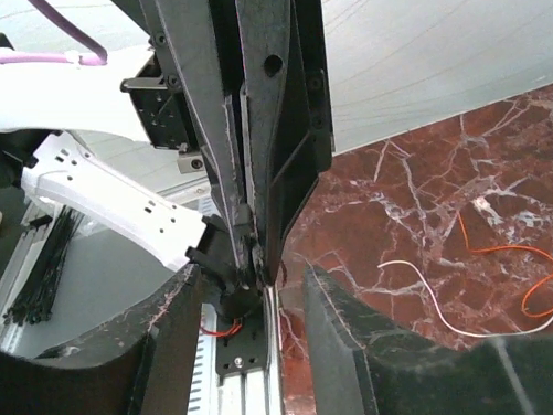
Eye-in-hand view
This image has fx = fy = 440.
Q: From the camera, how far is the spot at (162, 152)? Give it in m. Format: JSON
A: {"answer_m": 0.78}
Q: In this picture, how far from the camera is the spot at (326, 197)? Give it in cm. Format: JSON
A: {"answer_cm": 68}
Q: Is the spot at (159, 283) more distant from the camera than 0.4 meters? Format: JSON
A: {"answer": true}
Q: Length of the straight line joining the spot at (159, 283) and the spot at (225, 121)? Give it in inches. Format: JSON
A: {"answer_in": 22}
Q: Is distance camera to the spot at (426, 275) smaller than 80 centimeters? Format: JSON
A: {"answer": true}
